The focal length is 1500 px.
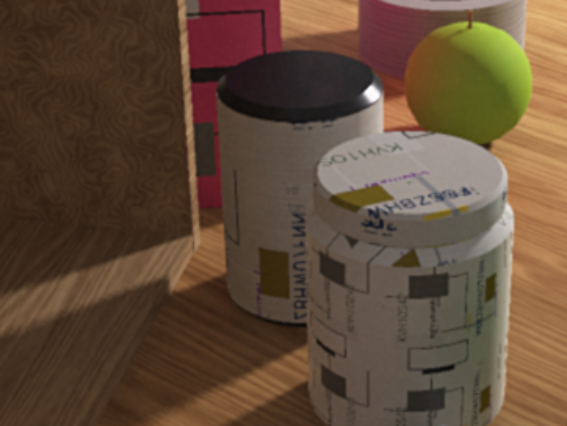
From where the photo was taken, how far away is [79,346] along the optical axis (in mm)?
664

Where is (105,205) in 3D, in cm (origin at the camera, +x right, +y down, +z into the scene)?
(-8.8, -0.3, 75.6)

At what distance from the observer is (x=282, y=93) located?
65.6 centimetres

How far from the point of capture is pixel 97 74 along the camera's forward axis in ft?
2.372

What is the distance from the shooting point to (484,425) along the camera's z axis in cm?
60.9

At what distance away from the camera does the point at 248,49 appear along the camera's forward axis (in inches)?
29.91

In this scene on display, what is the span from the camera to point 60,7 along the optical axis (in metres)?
0.711

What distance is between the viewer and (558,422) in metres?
0.621

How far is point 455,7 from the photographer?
92.4 centimetres

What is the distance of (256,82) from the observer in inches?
26.27
